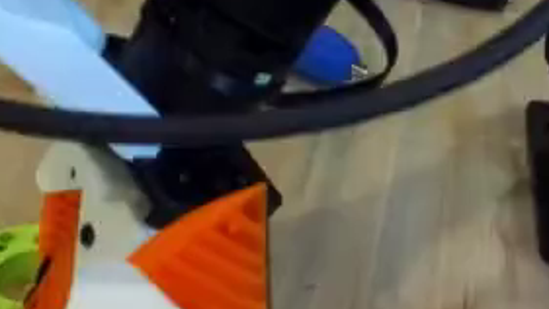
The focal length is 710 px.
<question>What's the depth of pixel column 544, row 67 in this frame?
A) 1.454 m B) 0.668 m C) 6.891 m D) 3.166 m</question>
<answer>B) 0.668 m</answer>
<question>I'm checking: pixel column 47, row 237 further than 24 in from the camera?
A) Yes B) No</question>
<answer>B) No</answer>
